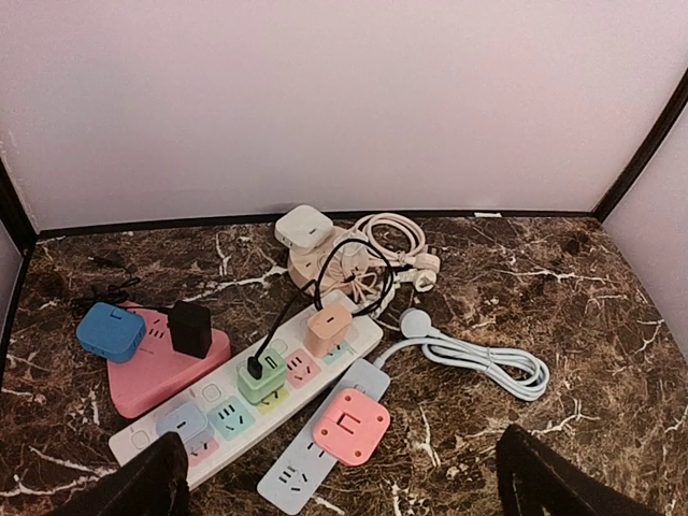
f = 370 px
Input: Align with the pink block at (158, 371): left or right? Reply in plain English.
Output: From what I can see, left.
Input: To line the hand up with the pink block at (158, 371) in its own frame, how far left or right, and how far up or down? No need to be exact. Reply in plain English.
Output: Shift 17 centimeters left and 13 centimeters down.
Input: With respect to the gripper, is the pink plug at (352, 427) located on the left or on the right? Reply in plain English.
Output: Hmm, right.
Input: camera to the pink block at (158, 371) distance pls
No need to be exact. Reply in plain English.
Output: Roughly 31 centimeters.
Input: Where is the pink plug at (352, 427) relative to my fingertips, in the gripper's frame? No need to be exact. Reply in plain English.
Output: It's 1 centimeter right, 18 centimeters down and 16 centimeters forward in the gripper's frame.
